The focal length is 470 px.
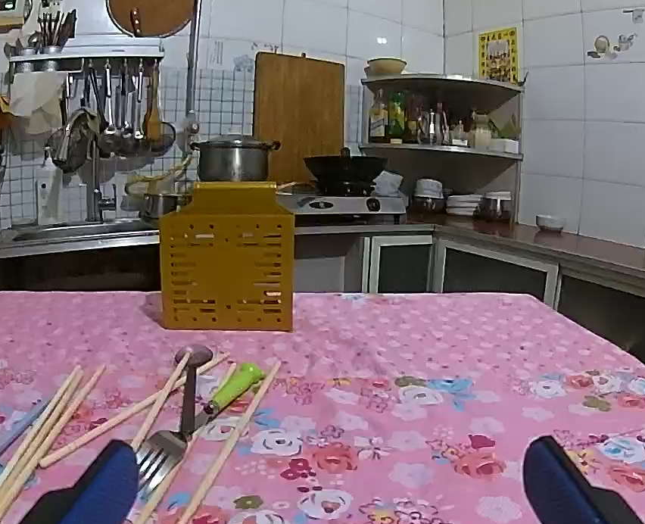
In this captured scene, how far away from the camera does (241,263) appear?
499 mm

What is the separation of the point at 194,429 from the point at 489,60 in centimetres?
224.0

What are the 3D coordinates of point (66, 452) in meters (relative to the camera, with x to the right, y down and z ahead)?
(-0.168, 0.120, 0.252)

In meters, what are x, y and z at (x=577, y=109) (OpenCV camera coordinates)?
(1.039, -0.651, 1.647)

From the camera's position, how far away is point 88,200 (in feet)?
5.141

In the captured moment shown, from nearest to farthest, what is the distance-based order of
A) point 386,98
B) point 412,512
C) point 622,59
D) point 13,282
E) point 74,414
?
1. point 412,512
2. point 74,414
3. point 13,282
4. point 622,59
5. point 386,98

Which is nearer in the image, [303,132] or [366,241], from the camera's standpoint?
[366,241]

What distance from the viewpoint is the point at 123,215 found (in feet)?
5.225

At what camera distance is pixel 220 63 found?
173.3 centimetres

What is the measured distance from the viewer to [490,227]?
1.684 meters

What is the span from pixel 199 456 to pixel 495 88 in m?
2.044

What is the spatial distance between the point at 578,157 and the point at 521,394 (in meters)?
1.670

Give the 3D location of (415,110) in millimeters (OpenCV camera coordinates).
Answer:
(414, -686, 1990)

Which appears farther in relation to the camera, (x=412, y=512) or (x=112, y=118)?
(x=112, y=118)

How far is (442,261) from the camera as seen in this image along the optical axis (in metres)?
1.633

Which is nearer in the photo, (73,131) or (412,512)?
(412,512)

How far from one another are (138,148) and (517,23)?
173.4 cm

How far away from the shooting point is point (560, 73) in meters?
1.691

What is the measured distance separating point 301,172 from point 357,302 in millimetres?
1408

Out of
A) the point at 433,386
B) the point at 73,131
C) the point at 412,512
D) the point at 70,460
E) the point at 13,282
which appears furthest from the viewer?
the point at 73,131

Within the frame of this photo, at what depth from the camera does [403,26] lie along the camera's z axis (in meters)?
2.129

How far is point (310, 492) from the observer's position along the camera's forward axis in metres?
0.239

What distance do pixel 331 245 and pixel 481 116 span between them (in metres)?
0.993
